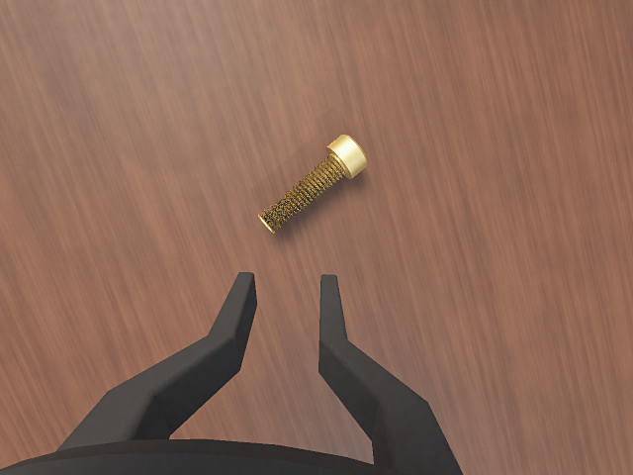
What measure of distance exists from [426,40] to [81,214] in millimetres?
184

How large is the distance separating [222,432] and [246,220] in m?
0.11

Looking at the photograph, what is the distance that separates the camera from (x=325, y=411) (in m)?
0.17

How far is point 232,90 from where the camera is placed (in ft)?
0.51

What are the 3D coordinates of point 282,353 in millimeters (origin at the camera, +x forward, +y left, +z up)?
(169, 17, -59)

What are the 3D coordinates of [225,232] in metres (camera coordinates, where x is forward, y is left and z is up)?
(0.160, 0.044, 0.003)

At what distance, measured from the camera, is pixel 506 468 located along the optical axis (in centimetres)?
19.0

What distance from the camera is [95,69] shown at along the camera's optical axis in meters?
0.15

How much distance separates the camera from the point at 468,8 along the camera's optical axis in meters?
0.16

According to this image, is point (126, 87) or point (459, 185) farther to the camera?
point (459, 185)

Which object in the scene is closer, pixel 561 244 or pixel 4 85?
pixel 4 85

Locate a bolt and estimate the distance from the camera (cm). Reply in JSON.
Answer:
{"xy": [317, 180], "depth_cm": 14.9}

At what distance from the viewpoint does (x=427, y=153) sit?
168 millimetres

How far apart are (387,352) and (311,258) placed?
65mm

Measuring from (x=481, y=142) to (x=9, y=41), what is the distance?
22.1cm

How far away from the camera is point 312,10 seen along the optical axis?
0.509 feet

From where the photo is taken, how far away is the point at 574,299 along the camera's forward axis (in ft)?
0.61
